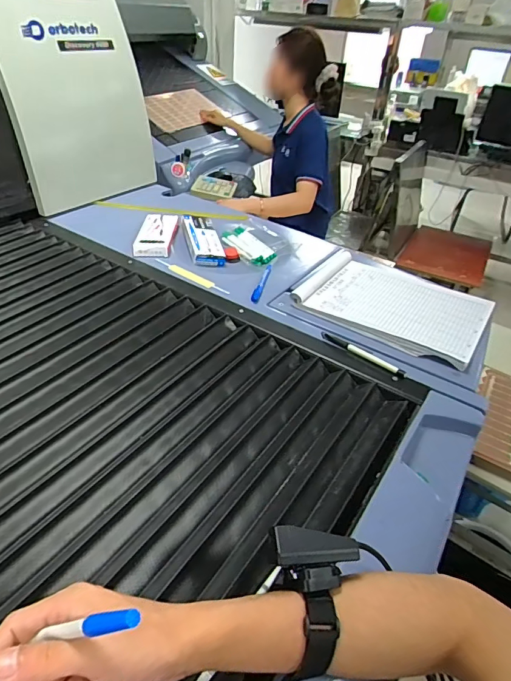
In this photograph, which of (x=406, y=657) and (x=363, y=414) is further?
(x=363, y=414)

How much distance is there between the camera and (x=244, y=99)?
248.0cm

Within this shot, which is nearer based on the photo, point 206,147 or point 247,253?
point 247,253

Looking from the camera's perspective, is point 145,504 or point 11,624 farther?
point 145,504

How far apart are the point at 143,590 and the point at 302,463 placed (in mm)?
223

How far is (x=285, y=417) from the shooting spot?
58.4 cm

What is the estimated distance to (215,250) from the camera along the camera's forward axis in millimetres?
951

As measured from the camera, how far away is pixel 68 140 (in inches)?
40.92

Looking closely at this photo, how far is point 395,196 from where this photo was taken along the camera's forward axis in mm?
2368

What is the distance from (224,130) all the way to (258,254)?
152.4cm

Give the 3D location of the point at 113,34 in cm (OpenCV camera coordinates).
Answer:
(-34.3, -74.0, 104.4)

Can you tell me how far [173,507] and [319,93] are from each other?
1.688m

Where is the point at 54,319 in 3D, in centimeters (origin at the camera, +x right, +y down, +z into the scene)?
(-34.2, -3.6, 73.5)

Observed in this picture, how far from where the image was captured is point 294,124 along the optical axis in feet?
5.711

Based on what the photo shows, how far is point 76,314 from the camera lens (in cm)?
75.0

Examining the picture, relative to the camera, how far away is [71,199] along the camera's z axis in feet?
3.604

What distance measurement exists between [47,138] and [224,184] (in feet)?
2.880

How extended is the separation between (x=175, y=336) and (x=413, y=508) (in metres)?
0.441

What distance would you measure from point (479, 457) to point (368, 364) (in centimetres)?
32.5

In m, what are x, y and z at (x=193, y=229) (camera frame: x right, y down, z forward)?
(-0.142, -0.252, 0.985)

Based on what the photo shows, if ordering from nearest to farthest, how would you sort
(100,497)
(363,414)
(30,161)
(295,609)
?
(295,609), (100,497), (363,414), (30,161)

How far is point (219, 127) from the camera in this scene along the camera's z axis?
221.7 centimetres

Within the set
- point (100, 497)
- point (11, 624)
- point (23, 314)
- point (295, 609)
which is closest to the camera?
point (11, 624)
